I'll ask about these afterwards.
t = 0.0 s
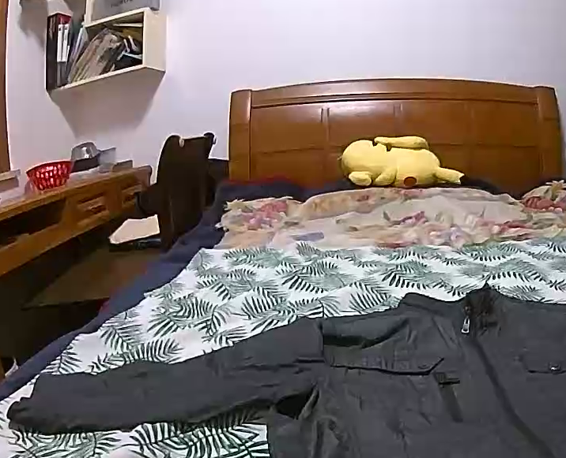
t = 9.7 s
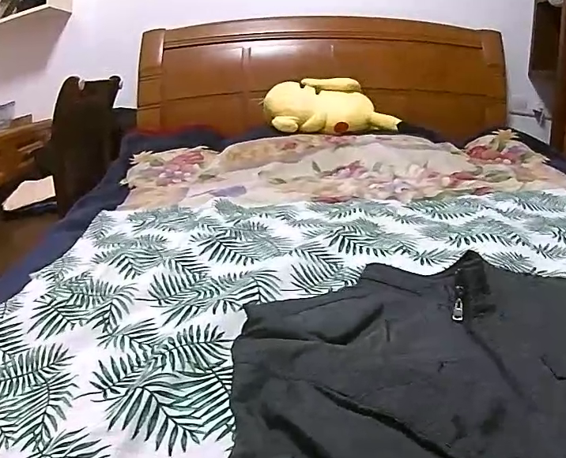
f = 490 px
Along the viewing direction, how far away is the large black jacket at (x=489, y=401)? Roughly 0.35 meters.
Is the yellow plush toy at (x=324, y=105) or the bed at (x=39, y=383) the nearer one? The bed.
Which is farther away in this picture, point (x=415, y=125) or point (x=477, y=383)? Point (x=415, y=125).
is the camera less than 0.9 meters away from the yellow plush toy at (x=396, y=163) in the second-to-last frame No.
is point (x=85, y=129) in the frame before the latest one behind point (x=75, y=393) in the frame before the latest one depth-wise Yes.
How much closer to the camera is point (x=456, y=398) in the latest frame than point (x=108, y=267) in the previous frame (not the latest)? 1.27 meters.
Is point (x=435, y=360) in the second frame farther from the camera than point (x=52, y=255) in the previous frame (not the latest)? No.
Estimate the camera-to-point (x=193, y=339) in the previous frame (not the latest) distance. Roughly 0.76 meters.
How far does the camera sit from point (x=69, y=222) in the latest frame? Roughly 1.04 meters.
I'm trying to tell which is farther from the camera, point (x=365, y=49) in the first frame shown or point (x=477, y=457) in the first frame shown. Point (x=365, y=49) in the first frame shown.
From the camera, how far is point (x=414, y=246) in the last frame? Roughly 0.77 meters.
